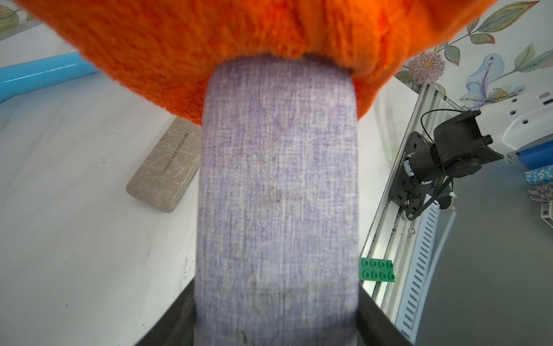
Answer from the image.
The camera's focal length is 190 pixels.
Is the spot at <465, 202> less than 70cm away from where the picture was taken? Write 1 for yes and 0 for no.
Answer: 1
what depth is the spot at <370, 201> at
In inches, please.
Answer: 15.4in
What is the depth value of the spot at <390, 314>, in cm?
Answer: 32.1cm
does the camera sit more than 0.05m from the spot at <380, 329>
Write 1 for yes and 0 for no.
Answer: 1
